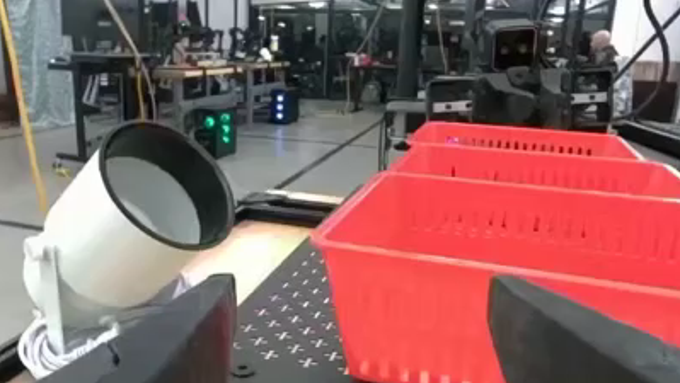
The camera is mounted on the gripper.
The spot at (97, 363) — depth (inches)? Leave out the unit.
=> 2.6
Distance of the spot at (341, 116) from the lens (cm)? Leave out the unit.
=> 624.8
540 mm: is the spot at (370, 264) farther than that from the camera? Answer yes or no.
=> No.
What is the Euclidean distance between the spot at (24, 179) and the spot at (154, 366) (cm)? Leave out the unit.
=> 472.1
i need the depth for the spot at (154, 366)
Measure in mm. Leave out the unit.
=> 67
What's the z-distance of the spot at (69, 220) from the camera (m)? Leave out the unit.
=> 0.378
